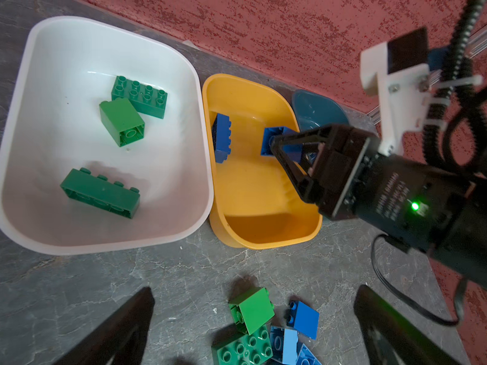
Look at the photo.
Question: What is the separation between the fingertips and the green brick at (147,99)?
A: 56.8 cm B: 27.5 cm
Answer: B

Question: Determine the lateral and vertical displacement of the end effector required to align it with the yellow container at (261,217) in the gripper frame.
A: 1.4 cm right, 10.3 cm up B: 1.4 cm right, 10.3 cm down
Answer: B

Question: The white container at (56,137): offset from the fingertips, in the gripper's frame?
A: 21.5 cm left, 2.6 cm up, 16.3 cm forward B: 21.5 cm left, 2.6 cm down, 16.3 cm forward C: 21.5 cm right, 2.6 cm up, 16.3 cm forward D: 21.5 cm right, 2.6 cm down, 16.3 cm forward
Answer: A

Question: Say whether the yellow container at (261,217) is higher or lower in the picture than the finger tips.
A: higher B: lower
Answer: A

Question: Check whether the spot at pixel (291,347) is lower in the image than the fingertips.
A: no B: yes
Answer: B

